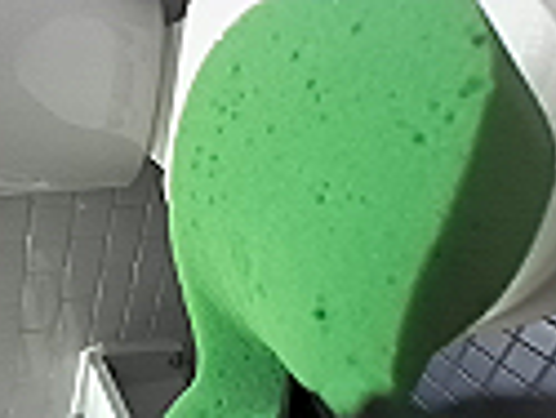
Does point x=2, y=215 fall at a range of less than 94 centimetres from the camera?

Yes.

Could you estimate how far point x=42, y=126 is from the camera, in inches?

About 21.0 inches.

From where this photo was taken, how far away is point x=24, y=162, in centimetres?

54.5 centimetres, roughly.

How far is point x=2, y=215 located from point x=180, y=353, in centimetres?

It comes to 62.5 centimetres.

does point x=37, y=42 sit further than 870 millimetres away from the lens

No.

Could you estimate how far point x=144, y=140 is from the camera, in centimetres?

Somewhere near 62.2 centimetres.

